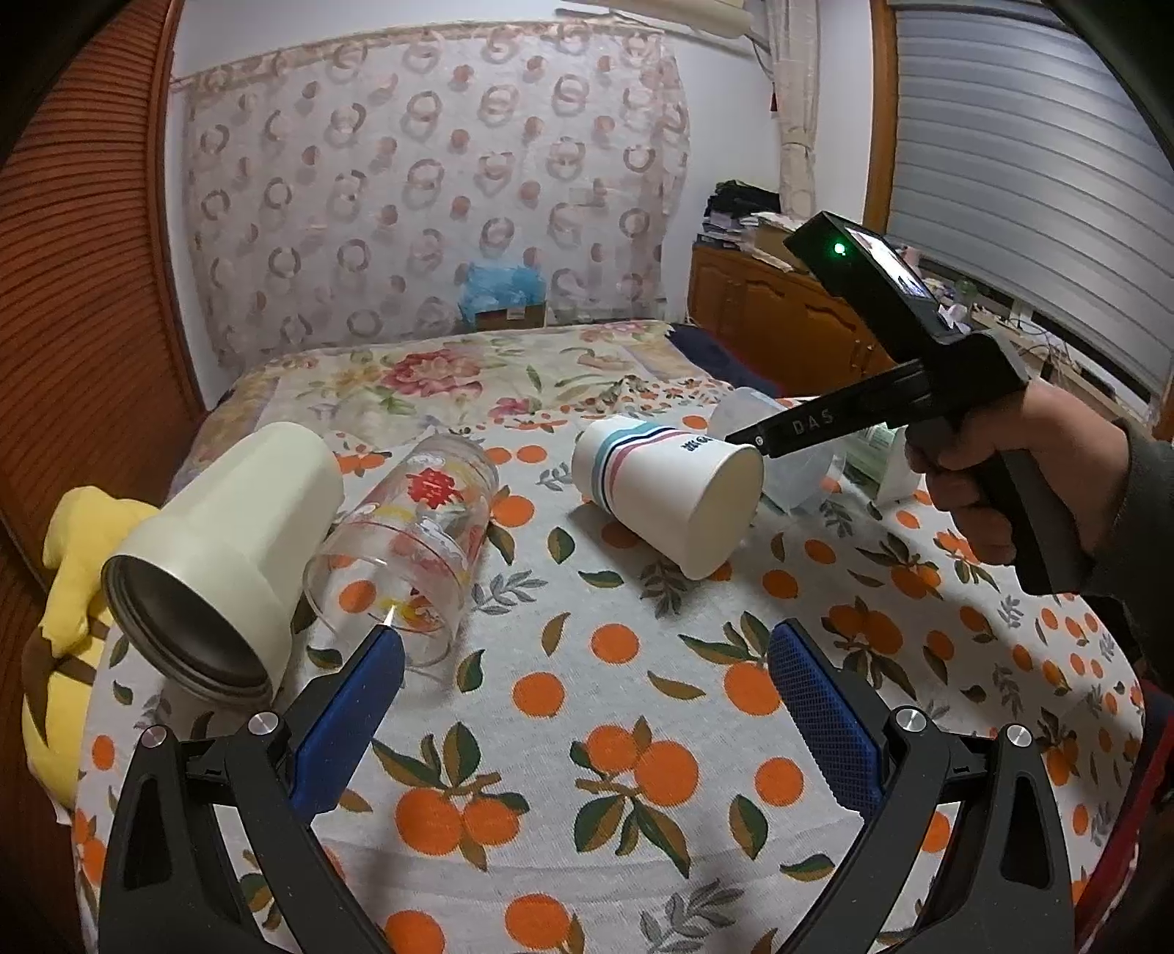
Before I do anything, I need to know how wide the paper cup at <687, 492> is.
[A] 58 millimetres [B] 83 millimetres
[A]
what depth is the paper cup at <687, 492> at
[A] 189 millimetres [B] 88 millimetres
[A]
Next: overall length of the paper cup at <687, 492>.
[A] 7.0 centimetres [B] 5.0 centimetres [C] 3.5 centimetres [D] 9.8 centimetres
[D]
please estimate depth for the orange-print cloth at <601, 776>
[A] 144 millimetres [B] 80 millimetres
[A]
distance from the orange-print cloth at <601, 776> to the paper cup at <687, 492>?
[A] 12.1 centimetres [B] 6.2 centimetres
[A]
